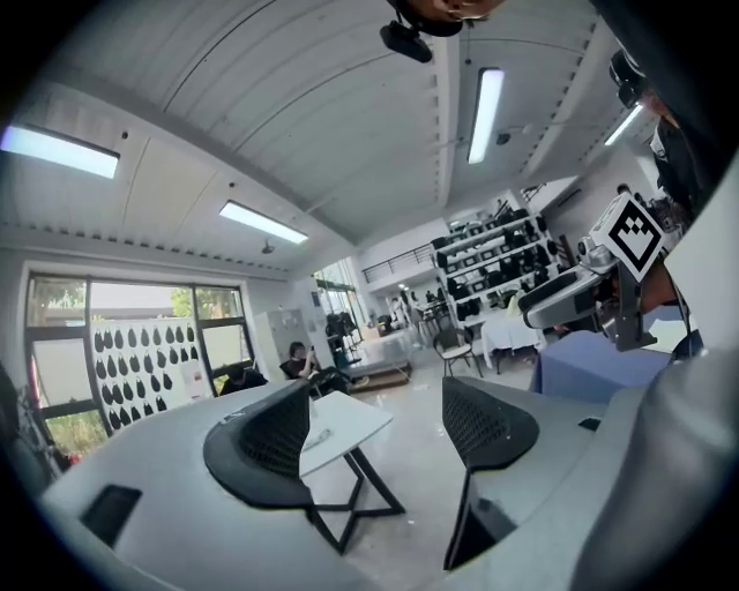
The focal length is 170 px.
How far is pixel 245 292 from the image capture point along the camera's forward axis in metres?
2.947

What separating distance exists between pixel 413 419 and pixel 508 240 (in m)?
2.901

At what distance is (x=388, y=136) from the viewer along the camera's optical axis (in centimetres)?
146.2

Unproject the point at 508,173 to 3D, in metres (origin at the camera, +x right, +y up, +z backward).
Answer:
(2.577, 2.319, -2.460)

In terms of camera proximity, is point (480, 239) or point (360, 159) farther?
point (480, 239)

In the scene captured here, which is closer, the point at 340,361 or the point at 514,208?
the point at 514,208

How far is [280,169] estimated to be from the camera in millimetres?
1437

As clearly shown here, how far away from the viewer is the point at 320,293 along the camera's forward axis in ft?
15.696

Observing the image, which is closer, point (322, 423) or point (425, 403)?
point (322, 423)

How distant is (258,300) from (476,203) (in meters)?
4.644

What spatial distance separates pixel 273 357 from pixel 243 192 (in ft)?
8.235

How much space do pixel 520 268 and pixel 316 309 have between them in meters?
4.681

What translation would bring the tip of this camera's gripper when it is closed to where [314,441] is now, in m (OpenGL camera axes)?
(-0.265, -0.582, -0.486)

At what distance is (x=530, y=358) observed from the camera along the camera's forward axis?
5.777 ft

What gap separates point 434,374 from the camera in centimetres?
261.4

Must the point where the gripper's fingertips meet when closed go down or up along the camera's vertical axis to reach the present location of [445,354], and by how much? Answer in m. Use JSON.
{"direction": "down", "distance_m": 0.778}

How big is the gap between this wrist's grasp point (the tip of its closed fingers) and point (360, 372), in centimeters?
363.9

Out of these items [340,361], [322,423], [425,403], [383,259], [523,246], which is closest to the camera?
[322,423]

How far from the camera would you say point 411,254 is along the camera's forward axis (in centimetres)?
539.8

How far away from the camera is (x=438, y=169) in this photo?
7.095ft

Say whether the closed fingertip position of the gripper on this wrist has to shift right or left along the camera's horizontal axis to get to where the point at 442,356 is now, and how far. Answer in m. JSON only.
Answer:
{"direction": "right", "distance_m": 0.909}

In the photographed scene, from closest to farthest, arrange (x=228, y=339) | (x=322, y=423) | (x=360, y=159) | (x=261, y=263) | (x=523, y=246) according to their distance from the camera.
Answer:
(x=322, y=423)
(x=360, y=159)
(x=523, y=246)
(x=228, y=339)
(x=261, y=263)

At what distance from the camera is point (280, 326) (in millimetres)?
2895

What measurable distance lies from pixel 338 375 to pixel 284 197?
2391mm

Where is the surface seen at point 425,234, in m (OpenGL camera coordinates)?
(1.641, 1.907, -5.345)

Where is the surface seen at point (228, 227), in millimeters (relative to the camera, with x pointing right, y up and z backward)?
(-1955, 884, -1847)

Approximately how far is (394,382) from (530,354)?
6.874 feet
